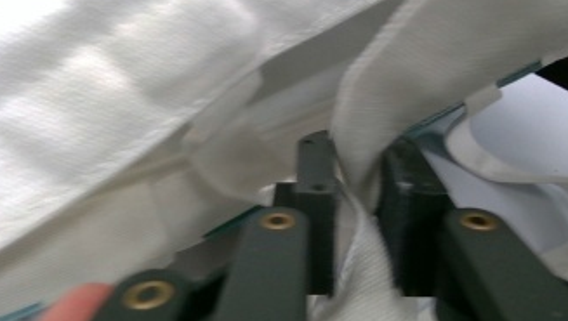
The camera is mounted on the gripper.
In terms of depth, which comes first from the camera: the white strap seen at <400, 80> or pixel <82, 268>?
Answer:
Pretty sure it's the white strap seen at <400, 80>.
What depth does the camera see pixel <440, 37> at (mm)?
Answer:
Somewhere near 82 millimeters.
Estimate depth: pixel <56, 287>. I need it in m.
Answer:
It's roughly 0.129 meters from the lens.
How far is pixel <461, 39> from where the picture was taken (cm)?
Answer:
Its depth is about 8.2 centimeters.
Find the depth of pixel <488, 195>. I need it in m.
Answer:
Its depth is about 0.195 meters.
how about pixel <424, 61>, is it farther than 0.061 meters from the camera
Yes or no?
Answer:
yes
